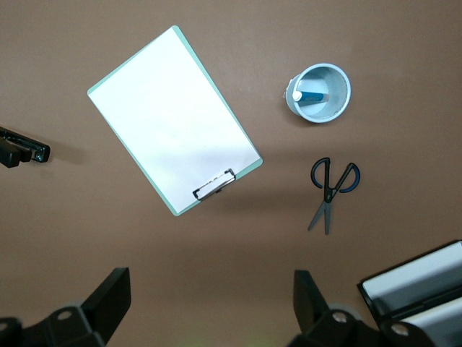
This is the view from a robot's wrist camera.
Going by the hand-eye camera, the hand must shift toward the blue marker up.
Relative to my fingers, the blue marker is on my right.
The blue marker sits 0.447 m from the camera.
